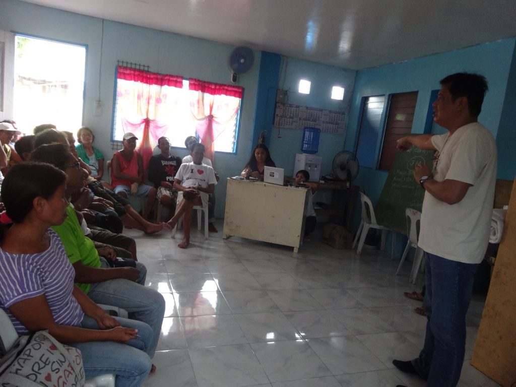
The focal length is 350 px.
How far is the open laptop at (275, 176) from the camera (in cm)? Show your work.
Edges: (263, 175), (284, 175)
Real size ≈ 24.5 cm
Size in pixels = 284 - 263 = 21 px
Depth = focal length * real size / size in pixels = 350 * 24.5 / 21 = 408.3 cm
